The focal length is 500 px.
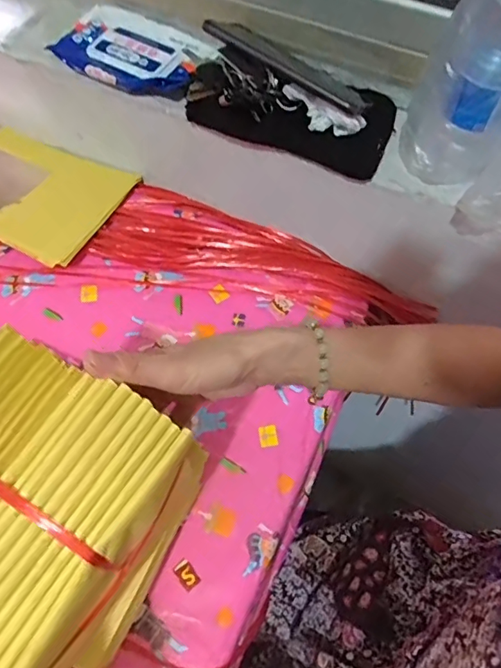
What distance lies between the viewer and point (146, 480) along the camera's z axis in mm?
293

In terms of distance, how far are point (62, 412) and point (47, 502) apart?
49 mm

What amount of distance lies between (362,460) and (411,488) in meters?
0.122

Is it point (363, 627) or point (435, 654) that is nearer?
point (435, 654)

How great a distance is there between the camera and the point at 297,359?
0.355 metres

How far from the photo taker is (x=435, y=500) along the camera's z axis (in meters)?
1.111

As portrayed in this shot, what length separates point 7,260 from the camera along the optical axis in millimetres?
584

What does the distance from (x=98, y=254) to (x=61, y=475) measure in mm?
358

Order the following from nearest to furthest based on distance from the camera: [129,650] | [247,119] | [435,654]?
1. [435,654]
2. [129,650]
3. [247,119]

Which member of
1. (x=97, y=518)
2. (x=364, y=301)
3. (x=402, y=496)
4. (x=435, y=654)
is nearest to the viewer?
(x=97, y=518)

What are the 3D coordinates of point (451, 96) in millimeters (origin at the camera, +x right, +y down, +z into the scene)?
(167, -196, 407)

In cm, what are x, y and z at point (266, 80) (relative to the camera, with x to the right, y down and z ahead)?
(1.6, -24.8, 48.3)

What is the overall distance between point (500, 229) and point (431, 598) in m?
0.322

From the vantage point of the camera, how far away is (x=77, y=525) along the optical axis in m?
0.269

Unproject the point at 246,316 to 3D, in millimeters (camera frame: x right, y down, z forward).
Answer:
(-5, -20, 559)

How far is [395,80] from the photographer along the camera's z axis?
49.2 cm

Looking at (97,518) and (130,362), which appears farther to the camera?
(130,362)

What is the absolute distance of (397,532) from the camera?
502mm

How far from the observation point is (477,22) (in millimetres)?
359

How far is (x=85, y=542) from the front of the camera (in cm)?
26.8

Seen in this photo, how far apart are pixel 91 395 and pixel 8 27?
517 mm

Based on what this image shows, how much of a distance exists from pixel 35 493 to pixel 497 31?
43.1 centimetres
